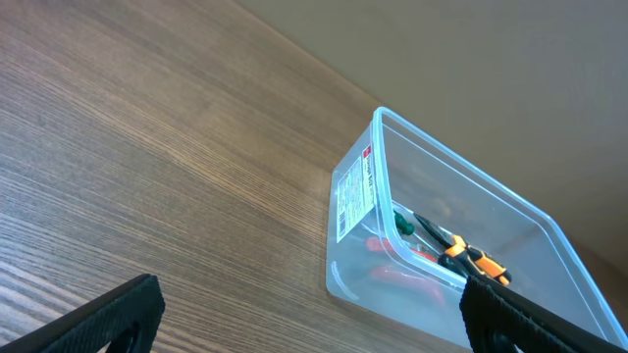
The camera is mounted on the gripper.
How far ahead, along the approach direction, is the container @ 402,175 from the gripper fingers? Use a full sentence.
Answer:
The along-axis distance from the fingertips to the container @ 402,175 works out to 27.6 centimeters.
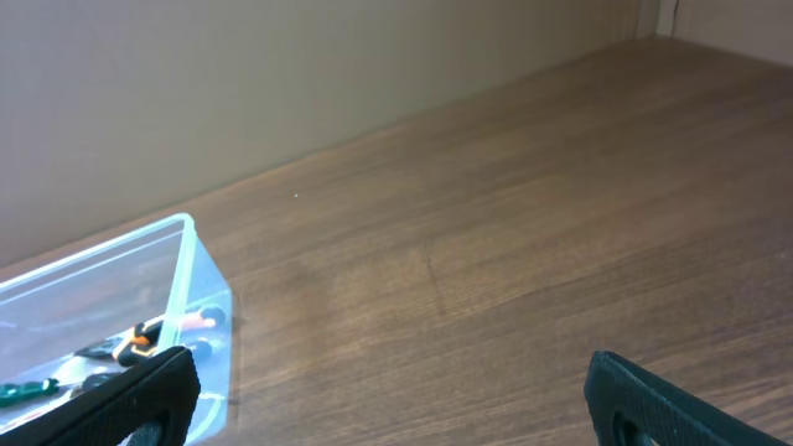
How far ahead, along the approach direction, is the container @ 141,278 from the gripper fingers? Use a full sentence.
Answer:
The along-axis distance from the fingertips to the container @ 141,278 works out to 25.4 centimeters.
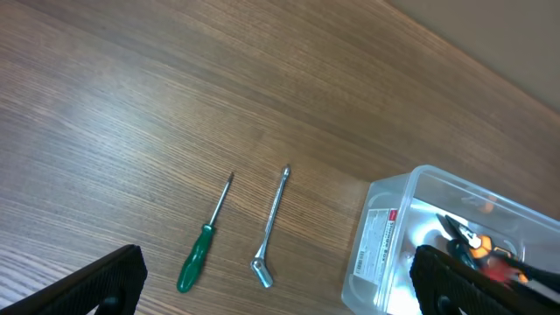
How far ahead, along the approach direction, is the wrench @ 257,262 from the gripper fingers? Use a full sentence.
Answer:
The along-axis distance from the fingertips to the wrench @ 257,262 works out to 16.9 centimeters.
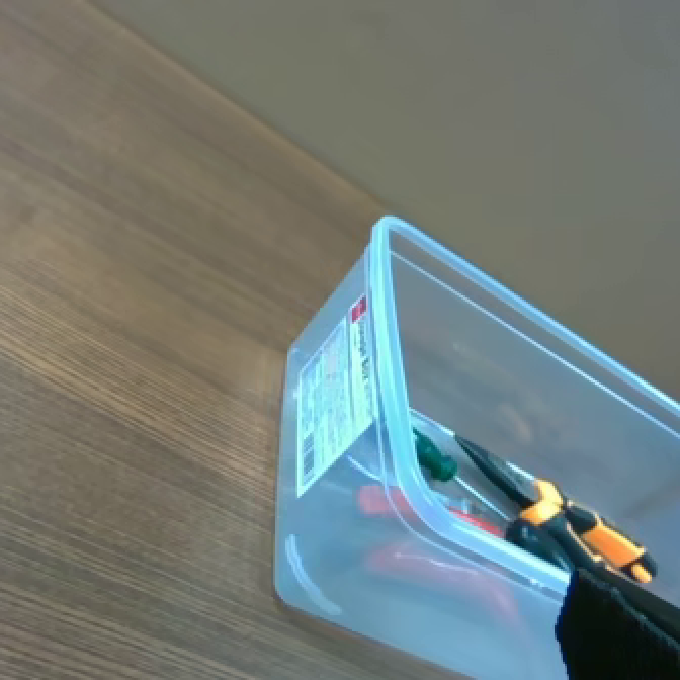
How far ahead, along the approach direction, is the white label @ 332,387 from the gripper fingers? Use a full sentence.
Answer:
The along-axis distance from the fingertips to the white label @ 332,387 works out to 19.3 centimeters.
